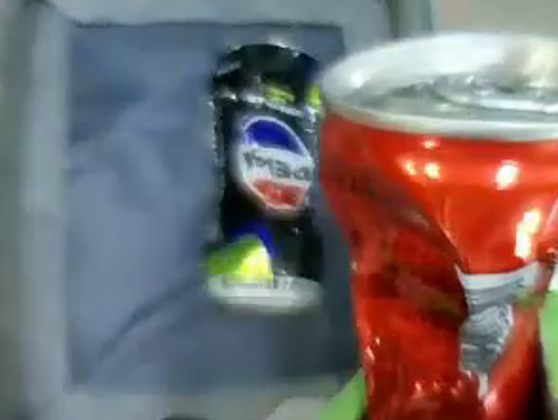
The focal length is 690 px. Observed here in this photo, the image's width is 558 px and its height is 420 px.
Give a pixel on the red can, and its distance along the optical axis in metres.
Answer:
(473, 211), 0.093 metres

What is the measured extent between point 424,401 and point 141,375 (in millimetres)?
261

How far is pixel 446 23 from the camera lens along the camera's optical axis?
1.411 feet

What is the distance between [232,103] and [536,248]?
0.857 feet

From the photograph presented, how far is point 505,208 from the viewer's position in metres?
0.09

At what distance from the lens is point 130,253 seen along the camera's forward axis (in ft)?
1.18

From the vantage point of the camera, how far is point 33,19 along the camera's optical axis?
1.194 feet

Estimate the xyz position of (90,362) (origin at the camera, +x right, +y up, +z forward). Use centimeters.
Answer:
(-9.8, -7.9, 34.2)

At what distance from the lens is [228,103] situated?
34.3 cm

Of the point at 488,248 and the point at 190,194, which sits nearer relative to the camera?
the point at 488,248

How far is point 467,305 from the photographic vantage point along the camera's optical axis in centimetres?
10.0

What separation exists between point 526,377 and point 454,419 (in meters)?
0.01

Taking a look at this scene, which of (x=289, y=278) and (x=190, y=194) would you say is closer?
(x=289, y=278)

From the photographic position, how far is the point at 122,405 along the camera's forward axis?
33.7 centimetres

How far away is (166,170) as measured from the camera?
1.223 feet

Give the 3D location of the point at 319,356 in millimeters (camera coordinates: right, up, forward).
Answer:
(21, -78, 359)

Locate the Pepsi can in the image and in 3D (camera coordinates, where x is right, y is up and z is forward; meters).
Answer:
(264,177), at (-0.007, 0.015, 0.333)

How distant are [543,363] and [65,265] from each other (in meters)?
0.29

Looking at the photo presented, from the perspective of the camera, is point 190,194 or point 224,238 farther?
point 190,194
